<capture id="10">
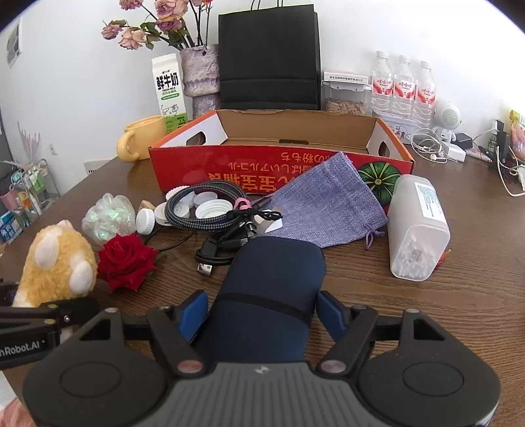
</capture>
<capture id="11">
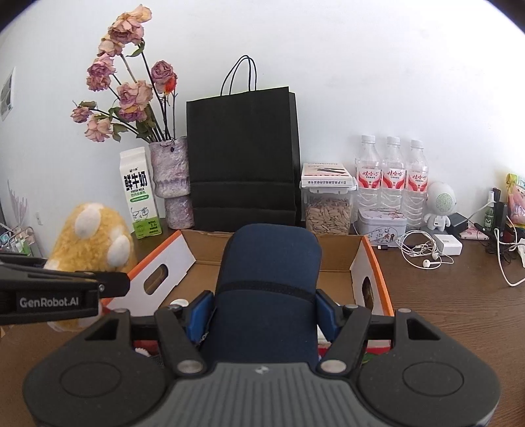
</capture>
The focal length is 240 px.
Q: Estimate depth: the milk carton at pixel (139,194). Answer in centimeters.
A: 55.5 centimetres
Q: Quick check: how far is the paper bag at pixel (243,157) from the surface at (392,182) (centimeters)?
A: 34.5 centimetres
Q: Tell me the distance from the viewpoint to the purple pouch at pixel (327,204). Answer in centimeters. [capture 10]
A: 25.2 centimetres
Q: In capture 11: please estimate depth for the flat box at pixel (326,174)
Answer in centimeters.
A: 44.7 centimetres
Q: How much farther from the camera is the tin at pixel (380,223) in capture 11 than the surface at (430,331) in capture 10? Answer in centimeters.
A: 39.3 centimetres
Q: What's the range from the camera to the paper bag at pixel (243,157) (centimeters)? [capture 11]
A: 50.8 centimetres
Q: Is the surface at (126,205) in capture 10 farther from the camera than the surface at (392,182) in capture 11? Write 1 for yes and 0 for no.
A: 0
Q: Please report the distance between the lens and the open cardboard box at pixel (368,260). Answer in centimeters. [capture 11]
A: 32.5 centimetres
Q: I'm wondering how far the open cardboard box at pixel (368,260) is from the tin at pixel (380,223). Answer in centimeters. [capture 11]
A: 17.5 centimetres
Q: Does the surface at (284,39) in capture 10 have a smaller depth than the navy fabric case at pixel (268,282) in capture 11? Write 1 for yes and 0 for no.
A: 0
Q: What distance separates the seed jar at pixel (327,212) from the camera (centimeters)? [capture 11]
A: 49.7 centimetres
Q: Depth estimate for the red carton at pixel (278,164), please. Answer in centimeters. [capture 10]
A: 26.0 centimetres
